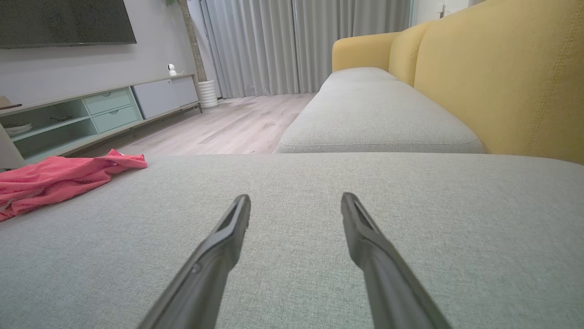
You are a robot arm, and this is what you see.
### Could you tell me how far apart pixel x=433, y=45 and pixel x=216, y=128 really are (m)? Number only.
1.851

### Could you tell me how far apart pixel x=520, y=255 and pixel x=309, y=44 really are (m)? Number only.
3.787

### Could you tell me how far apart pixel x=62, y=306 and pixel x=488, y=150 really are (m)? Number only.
0.833

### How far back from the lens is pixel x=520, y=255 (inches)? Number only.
7.6

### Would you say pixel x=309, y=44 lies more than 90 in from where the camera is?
Yep

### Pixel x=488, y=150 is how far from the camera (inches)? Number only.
22.0

